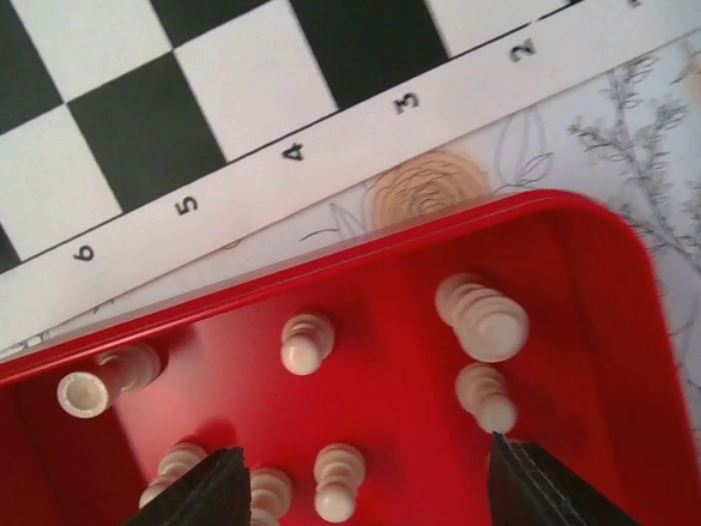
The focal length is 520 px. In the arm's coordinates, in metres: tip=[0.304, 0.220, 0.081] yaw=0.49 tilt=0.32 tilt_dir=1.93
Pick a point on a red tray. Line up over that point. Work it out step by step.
Red tray: pixel (2, 482)
Where the gripper would land: (374, 370)
Gap right in the image ≈ -0.112 m
Gap up in the image ≈ -0.027 m
Image right, in the arm's axes = (cos(yaw), sin(yaw)) = (cos(0.49), sin(0.49)) = (0.882, 0.471)
Image up, in the arm's axes = (-sin(yaw), cos(yaw)) = (-0.471, 0.882)
Move = gap right × image right + gap up × image up = -0.112 × (0.882, 0.471) + (-0.027) × (-0.471, 0.882) = (-0.086, -0.077) m
Target = tip + move = (0.304, 0.220) + (-0.086, -0.077) = (0.218, 0.143) m
Length of the move = √((-0.086)² + (-0.077)²) = 0.115 m
Lined up already (within 0.02 m)? 0.115 ≥ 0.02, so no
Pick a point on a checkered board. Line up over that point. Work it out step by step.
Checkered board: pixel (140, 125)
Where the gripper would land: (374, 370)
Gap right in the image ≈ -0.071 m
Gap up in the image ≈ 0.077 m
Image right, in the arm's axes = (cos(yaw), sin(yaw)) = (cos(0.49), sin(0.49)) = (0.882, 0.471)
Image up, in the arm's axes = (-sin(yaw), cos(yaw)) = (-0.471, 0.882)
Move = gap right × image right + gap up × image up = -0.071 × (0.882, 0.471) + 0.077 × (-0.471, 0.882) = (-0.099, 0.034) m
Target = tip + move = (0.304, 0.220) + (-0.099, 0.034) = (0.205, 0.254) m
Length of the move = √((-0.099)² + 0.034²) = 0.105 m
Lined up already (within 0.02 m)? 0.105 ≥ 0.02, so no
